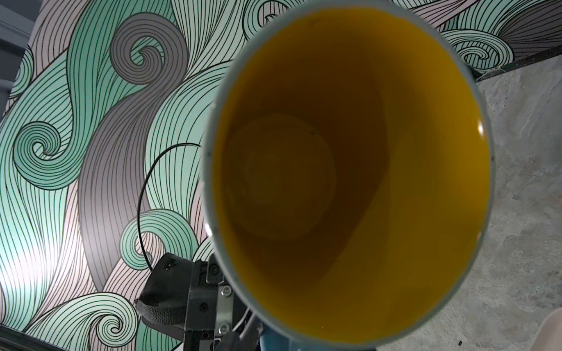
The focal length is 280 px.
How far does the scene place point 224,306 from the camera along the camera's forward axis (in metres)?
0.193

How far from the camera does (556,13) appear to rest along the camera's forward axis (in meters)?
0.424

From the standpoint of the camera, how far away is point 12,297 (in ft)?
2.290

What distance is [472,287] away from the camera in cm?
39.8

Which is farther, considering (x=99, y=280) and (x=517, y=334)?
(x=99, y=280)

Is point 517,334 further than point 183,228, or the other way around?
point 183,228

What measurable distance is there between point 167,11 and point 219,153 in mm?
724

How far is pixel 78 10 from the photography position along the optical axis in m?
0.644

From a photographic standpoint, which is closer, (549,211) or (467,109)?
(467,109)

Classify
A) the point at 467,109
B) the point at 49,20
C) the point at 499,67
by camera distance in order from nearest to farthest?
the point at 467,109 → the point at 499,67 → the point at 49,20

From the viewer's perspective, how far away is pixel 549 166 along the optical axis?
1.215 ft

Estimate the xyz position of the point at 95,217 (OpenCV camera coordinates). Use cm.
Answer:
(-44.8, 9.7, 68.7)

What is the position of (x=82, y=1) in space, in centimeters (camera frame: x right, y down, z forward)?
(-43.4, -35.7, 64.2)

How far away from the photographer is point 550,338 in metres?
0.277

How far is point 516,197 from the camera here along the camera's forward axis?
1.304 ft

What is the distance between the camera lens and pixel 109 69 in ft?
2.157

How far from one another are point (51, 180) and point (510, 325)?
91.2 centimetres

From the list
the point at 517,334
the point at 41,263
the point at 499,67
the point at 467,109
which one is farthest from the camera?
the point at 41,263

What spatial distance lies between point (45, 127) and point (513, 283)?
3.059ft

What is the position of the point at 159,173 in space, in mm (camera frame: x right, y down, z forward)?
(-292, -3, 683)

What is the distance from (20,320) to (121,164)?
0.452m

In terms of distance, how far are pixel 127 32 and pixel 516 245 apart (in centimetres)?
82.5

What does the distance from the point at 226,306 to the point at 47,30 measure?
76.2 centimetres
